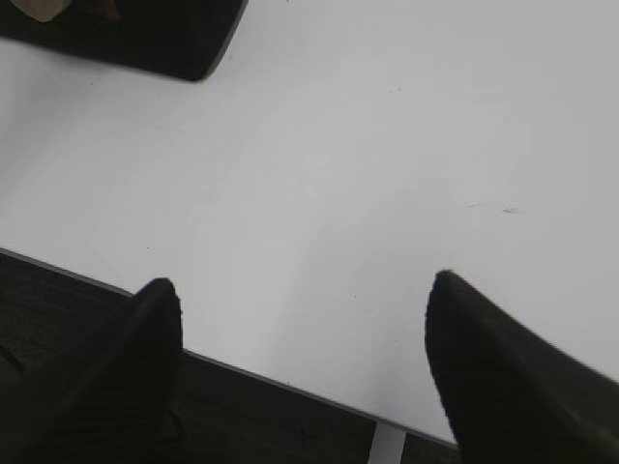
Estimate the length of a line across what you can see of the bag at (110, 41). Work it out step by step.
Actual size ≈ 19.3 cm
Endpoints: (15, 41), (230, 41)
Size in the image = 230 − 15 = 215 px
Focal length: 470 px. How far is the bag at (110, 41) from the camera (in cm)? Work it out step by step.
Distance from the camera = focal length × actual size / size in the image = 470 × 19.3 / 215 = 42.2 cm
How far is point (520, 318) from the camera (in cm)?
32.6
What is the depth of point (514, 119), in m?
0.42
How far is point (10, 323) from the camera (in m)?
1.14
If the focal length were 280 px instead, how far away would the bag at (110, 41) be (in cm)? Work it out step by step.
Distance from the camera = focal length × actual size / size in the image = 280 × 19.3 / 215 = 25.1 cm
